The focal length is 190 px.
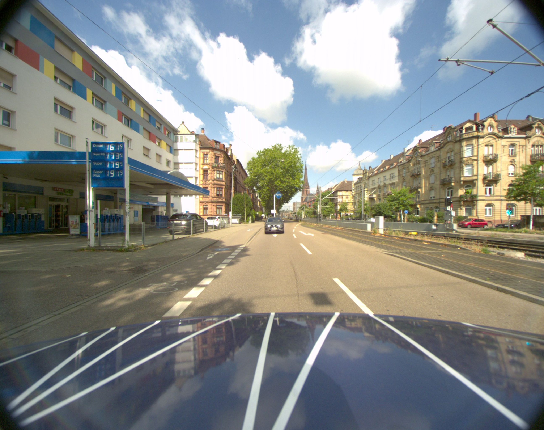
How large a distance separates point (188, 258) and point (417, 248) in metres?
10.5

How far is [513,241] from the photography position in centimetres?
1267

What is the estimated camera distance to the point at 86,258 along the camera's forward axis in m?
6.81

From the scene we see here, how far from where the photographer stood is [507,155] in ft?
114

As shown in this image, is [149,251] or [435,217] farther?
[435,217]

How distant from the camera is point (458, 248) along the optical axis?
8.46 meters

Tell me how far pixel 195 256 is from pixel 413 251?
31.3ft

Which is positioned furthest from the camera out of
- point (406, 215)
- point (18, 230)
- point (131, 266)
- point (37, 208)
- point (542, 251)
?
point (406, 215)

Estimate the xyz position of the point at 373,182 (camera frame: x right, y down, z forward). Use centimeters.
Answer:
(3550, -1224, 6758)

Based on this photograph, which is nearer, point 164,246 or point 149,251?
point 149,251

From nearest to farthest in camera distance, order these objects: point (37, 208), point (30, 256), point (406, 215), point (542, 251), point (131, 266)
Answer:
point (131, 266) → point (30, 256) → point (542, 251) → point (37, 208) → point (406, 215)

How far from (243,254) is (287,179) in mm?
37574

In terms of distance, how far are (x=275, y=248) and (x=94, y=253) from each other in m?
7.49

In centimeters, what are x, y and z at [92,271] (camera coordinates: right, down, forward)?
(-529, 158, 560)

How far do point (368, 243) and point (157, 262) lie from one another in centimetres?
1048

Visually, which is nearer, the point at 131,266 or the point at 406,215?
the point at 131,266

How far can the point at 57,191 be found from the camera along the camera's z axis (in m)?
17.4

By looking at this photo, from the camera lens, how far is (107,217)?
47.4ft

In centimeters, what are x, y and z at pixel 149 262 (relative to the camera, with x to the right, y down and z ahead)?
(-448, 164, 691)

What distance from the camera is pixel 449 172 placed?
38948 millimetres

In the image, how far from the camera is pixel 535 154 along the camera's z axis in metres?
35.1

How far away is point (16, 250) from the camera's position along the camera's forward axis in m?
8.63

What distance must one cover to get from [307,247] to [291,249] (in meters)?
0.98
